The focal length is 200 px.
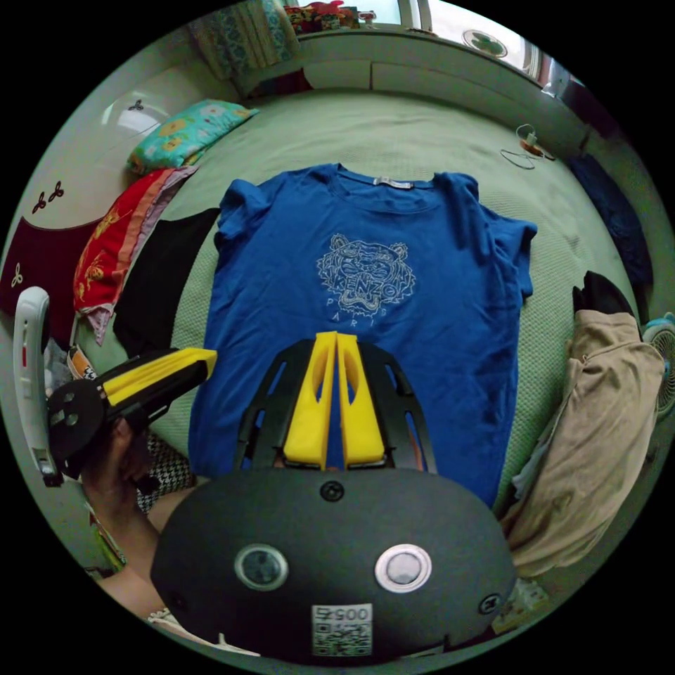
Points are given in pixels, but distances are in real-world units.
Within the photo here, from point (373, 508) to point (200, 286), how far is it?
390mm

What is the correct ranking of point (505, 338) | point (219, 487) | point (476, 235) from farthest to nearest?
point (476, 235)
point (505, 338)
point (219, 487)

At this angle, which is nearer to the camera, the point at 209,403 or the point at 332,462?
the point at 332,462

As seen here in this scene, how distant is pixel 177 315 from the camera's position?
0.980ft

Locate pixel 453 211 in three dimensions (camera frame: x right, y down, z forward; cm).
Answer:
(19.6, -21.5, 25.4)

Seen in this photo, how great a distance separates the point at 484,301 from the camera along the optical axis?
0.751 feet

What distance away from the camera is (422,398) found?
0.23 metres

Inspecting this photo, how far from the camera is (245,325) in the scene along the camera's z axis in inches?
10.79

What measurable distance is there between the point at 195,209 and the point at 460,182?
0.61 meters

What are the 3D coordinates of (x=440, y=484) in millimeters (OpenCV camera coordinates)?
(30, 42, 44)

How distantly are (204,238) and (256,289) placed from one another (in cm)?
20.4

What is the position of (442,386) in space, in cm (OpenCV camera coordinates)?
(13.4, 5.8, 22.5)

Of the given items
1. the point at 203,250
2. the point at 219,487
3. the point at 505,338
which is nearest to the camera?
the point at 219,487

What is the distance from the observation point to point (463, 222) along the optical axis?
0.805ft

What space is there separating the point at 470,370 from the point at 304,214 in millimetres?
353

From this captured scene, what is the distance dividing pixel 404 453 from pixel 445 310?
0.770ft

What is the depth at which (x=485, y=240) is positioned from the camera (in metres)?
0.23

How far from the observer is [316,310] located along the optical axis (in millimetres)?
266

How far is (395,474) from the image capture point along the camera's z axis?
4.8 centimetres

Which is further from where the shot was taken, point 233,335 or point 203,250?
point 203,250

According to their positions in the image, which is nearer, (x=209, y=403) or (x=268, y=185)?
(x=209, y=403)

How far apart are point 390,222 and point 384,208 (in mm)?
31

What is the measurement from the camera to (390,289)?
25.9cm
